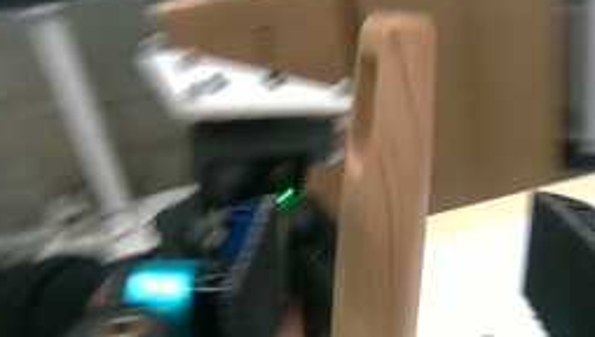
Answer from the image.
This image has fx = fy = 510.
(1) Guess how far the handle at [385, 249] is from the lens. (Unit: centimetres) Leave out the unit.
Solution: 10.8
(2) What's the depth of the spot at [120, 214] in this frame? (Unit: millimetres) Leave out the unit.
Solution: 2291
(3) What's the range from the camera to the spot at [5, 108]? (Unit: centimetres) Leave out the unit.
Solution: 237.9
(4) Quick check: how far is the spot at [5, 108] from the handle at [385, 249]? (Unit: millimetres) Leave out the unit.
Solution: 2617
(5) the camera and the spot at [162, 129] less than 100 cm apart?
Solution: No
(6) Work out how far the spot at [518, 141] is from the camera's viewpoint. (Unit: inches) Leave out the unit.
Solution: 76.1
